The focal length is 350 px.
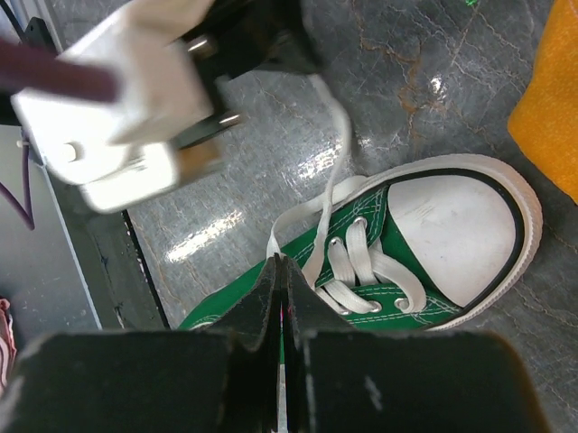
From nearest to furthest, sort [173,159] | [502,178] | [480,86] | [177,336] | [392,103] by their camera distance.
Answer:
[177,336] < [173,159] < [502,178] < [480,86] < [392,103]

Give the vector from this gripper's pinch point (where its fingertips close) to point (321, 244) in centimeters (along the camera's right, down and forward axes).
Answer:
(2.1, -0.6, 5.1)

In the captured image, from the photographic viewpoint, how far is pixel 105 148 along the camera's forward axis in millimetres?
93

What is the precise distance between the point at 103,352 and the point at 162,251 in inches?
13.32

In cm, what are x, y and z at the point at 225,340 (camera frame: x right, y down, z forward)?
(-0.6, 1.2, 3.4)

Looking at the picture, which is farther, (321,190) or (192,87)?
(321,190)

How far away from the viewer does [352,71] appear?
0.741 feet

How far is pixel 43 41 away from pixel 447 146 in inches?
18.39

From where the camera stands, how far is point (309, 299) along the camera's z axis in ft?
0.321

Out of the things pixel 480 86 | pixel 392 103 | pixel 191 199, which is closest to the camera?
pixel 480 86

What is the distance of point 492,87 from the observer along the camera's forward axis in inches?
7.33

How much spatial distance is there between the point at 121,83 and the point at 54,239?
474mm

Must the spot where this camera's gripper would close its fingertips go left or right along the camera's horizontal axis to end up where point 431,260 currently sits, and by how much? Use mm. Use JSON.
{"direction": "right", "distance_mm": 72}

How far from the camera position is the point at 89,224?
1.361 feet

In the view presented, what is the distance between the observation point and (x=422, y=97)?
0.674ft

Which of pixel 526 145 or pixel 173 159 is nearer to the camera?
pixel 173 159

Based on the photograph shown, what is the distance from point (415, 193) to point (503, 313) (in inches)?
3.52

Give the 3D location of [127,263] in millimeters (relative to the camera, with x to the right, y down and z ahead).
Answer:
(-175, 51, 385)

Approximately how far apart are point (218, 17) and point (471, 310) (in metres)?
0.176

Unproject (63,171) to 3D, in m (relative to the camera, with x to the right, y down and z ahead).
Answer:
(-0.065, -0.013, 0.102)

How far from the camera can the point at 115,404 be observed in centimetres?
3.0

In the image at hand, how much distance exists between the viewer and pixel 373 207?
0.614 feet

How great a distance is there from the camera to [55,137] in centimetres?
9.8

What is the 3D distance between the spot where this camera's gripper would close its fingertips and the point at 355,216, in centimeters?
6.3

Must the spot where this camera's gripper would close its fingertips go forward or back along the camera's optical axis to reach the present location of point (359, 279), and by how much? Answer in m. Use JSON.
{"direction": "forward", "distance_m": 0.042}

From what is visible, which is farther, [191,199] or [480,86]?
[191,199]

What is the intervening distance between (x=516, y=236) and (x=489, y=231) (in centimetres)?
1.1
